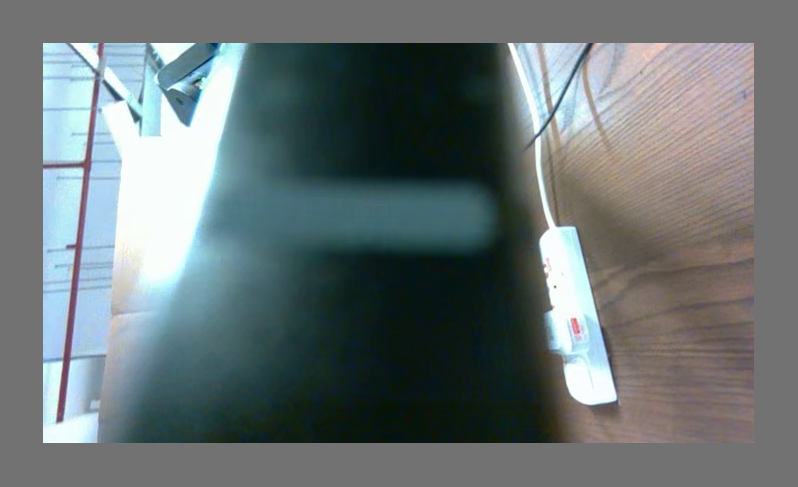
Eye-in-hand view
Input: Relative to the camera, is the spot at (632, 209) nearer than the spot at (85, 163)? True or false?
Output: true
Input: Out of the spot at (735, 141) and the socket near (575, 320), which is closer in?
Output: the spot at (735, 141)
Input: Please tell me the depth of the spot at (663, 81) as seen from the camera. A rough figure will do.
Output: 12 inches
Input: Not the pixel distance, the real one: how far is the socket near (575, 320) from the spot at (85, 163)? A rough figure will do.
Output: 132 inches
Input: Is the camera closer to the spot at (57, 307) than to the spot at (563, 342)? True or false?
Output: false
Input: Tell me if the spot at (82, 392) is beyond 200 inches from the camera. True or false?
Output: false
